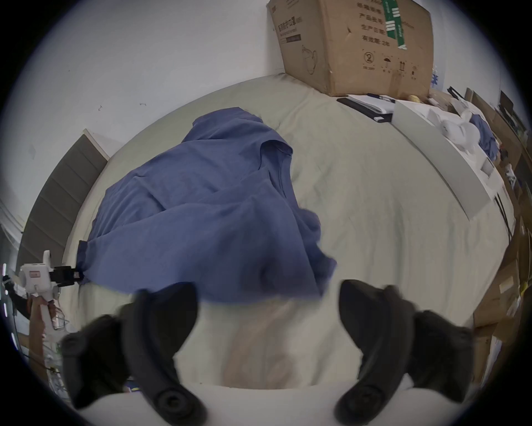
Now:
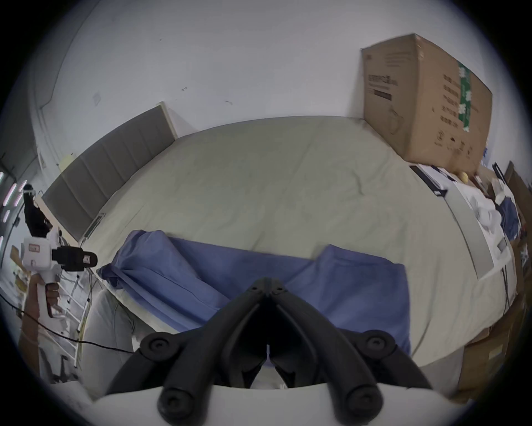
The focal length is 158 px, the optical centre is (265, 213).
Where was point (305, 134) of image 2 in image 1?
[213, 106]
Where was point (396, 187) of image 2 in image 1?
[315, 125]
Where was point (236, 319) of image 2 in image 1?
on the gripper
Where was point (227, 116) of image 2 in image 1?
[146, 118]
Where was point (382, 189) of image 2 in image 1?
[291, 133]
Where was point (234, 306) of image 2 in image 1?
on the gripper
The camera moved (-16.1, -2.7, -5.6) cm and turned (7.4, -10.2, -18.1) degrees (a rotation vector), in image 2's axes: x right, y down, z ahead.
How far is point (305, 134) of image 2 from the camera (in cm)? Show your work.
Match in image 1: (213, 106)
Lens distortion: too large to triangulate
Estimated depth ≈ 63.4 cm
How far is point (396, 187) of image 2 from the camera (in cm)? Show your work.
Match in image 1: (315, 125)
Lens distortion: too large to triangulate
Estimated depth ≈ 32.6 cm
